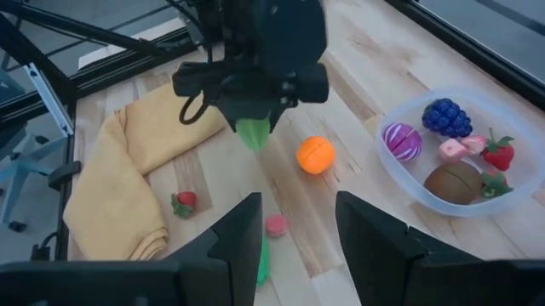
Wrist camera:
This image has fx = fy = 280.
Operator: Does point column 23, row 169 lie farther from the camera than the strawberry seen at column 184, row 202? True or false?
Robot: true
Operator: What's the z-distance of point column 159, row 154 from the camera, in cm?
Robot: about 47.1cm
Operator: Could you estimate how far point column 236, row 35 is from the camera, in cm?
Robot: about 27.3cm
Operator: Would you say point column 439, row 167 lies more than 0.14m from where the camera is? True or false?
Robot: true
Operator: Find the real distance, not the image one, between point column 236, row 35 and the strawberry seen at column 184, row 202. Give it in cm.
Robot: about 24.1cm
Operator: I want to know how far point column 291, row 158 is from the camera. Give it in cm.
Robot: about 43.2cm
